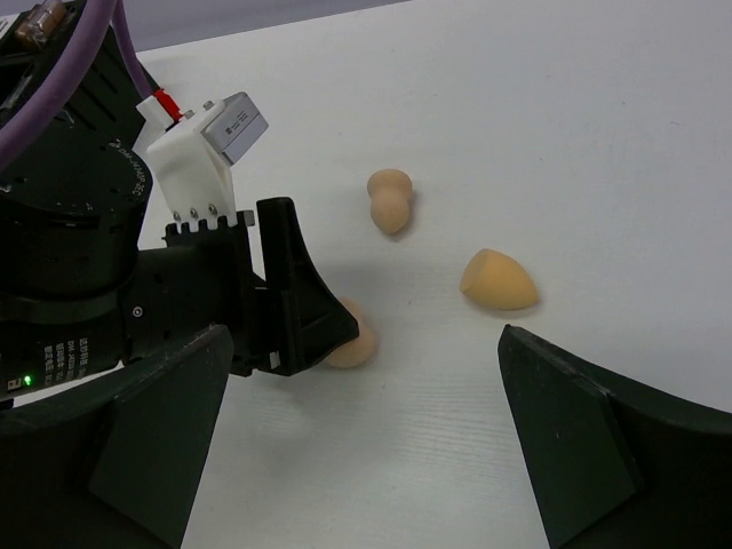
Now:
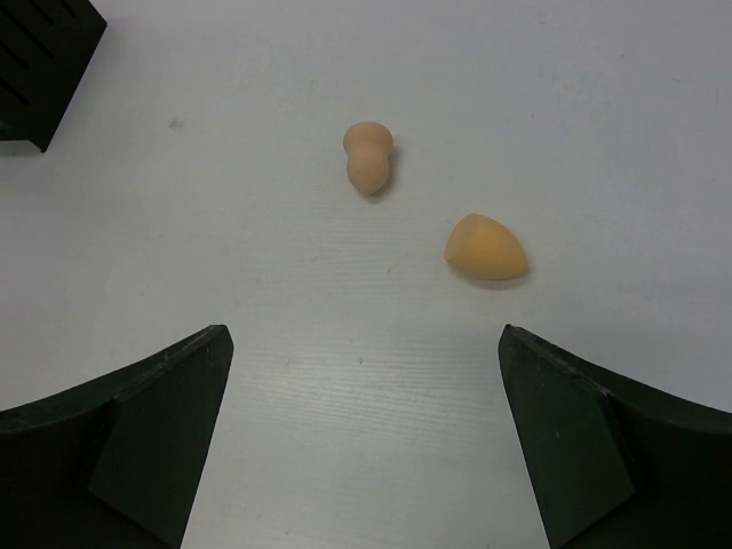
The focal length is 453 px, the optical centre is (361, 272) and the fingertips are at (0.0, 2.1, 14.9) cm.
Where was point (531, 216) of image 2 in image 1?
[541, 251]
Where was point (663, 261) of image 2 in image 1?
[667, 290]
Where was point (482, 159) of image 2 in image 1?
[494, 199]
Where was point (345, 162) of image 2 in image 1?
[370, 205]
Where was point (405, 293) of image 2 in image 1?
[424, 323]
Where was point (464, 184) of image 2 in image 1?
[479, 223]
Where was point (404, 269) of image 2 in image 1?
[423, 301]
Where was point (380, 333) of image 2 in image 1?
[401, 360]
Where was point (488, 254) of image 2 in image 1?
[499, 285]
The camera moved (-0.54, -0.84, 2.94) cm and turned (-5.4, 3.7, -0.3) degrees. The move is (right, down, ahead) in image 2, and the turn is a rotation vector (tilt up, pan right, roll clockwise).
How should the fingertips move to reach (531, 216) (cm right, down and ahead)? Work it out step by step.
Match in image 1: (541, 251)
Lens distortion: small
Without the rotation = (541, 251) rotated by (5.4, -3.7, 0.3) degrees = (510, 210)
Disparity in x = 510 − 531 = -21 px
Pixels from centre = 510 − 361 = 149 px
Depth = (focal length × move right − pixels from centre × move ahead) / disparity = (453 × (-0.54) − 149 × 2.94) / (-21) = (-244.62 − 438.06) / (-21) = -682.68 / (-21) = 32.5 cm
Right of the camera = (x − centre x) × depth / focal length = (531 − 361) × 32.5 / 453 = 12.2 cm
Down from the camera = (y − centre y) × depth / focal length = (216 − 272) × 32.5 / 453 = -4.0 cm
Offset = (right, down, depth) − fingertips = (12.2, -4.0, 32.5) − (0.0, 2.1, 14.9) = (12.2, -6.1, 17.6) cm
Would closing now pinch that exact spot? no
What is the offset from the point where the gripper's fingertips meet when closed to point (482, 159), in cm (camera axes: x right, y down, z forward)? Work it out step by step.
Match in image 1: (494, 199)
Lens distortion: small
Without the rotation = (494, 199) rotated by (5.4, -3.7, 0.3) degrees = (466, 157)
Disparity in x = 466 − 482 = -16 px
Pixels from centre = 466 − 361 = 105 px
Depth = (focal length × move right − pixels from centre × move ahead) / disparity = (453 × (-0.54) − 105 × 2.94) / (-16) = (-244.62 − 308.7) / (-16) = -553.32 / (-16) = 34.6 cm
Right of the camera = (x − centre x) × depth / focal length = (482 − 361) × 34.6 / 453 = 9.2 cm
Down from the camera = (y − centre y) × depth / focal length = (159 − 272) × 34.6 / 453 = -8.6 cm
Offset = (right, down, depth) − fingertips = (9.2, -8.6, 34.6) − (0.0, 2.1, 14.9) = (9.2, -10.7, 19.7) cm
Would closing now pinch that exact spot? no
